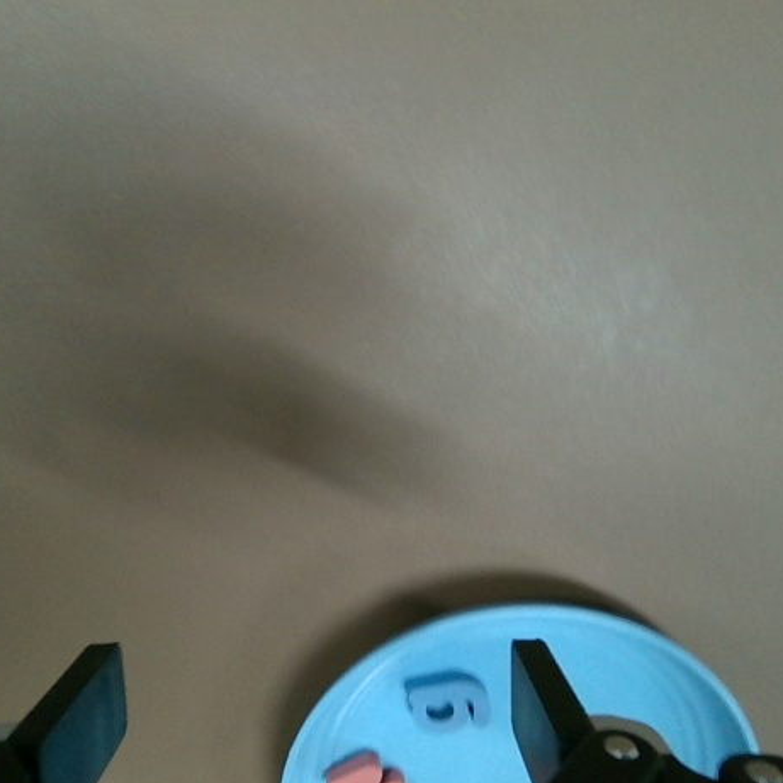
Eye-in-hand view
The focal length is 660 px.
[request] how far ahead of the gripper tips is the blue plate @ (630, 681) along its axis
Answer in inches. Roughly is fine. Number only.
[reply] 4
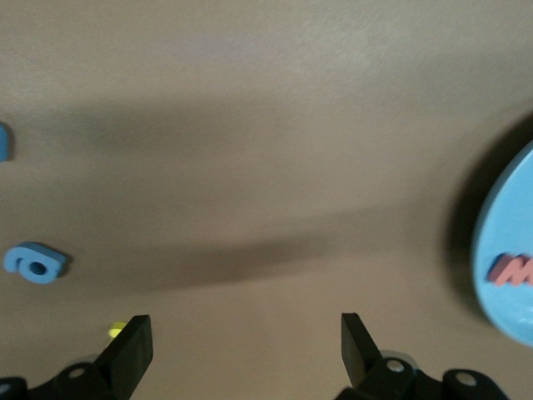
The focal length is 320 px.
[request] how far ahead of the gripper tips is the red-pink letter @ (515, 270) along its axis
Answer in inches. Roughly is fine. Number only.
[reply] 3
